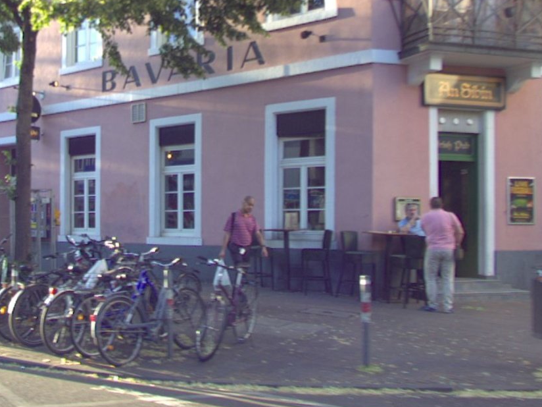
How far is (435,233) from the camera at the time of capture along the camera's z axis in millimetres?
11018

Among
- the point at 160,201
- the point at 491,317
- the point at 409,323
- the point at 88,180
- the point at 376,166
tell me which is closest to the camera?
the point at 409,323

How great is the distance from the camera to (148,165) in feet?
48.8

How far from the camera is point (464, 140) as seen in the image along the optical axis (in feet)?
44.7

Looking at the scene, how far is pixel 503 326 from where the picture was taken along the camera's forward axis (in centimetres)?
1021

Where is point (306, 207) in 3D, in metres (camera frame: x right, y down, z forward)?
(0.63, 0.07, 13.25)

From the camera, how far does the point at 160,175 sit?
1492 centimetres

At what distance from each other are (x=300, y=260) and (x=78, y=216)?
6.74 m

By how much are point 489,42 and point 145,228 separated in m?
7.71

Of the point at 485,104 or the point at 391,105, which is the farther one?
the point at 485,104

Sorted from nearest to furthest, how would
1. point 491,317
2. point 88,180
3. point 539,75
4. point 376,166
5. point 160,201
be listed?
point 491,317 → point 376,166 → point 539,75 → point 160,201 → point 88,180

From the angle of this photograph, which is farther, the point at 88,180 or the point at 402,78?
the point at 88,180

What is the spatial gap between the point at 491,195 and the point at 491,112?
1508mm

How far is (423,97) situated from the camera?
12.9m

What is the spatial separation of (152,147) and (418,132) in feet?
18.5

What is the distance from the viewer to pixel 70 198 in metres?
16.4

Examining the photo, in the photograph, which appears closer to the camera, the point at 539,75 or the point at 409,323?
the point at 409,323

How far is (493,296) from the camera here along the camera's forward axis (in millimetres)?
12946

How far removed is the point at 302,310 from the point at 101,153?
23.9 feet

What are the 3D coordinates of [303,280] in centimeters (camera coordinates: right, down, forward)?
(55, 140, 1267)

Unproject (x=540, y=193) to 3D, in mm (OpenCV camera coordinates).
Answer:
(4998, -185, 14069)

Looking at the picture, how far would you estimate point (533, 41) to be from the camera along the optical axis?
13117 millimetres

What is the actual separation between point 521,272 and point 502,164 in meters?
2.01
